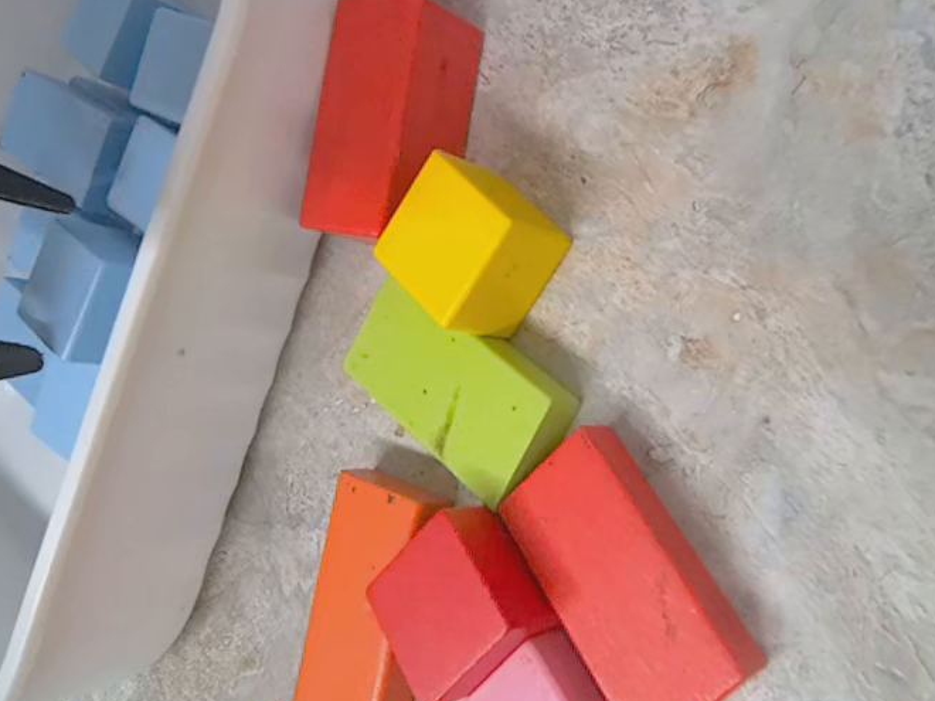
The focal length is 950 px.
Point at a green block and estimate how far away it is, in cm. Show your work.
Pixel: (472, 397)
Edges: (409, 431), (495, 339)
Apparent size = √((495 − 409)² + (431 − 339)²) = 126 px
True size ≈ 3.2 cm
Distance from the camera = focal length × true size / apparent size = 950 × 3.2 / 126 = 24.1 cm
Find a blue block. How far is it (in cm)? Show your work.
Pixel: (85, 262)
Edges: (51, 352), (97, 225)
Apparent size = √((97 − 51)² + (352 − 225)²) = 135 px
True size ≈ 4.3 cm
Distance from the camera = focal length × true size / apparent size = 950 × 4.3 / 135 = 30.3 cm
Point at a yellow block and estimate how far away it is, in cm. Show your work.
Pixel: (472, 249)
Edges: (398, 207), (540, 294)
Apparent size = √((540 − 398)² + (294 − 207)²) = 167 px
True size ≈ 4.0 cm
Distance from the camera = focal length × true size / apparent size = 950 × 4.0 / 167 = 22.8 cm
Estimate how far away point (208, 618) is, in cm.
29.3
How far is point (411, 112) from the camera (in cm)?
24.4
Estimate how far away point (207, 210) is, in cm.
23.6
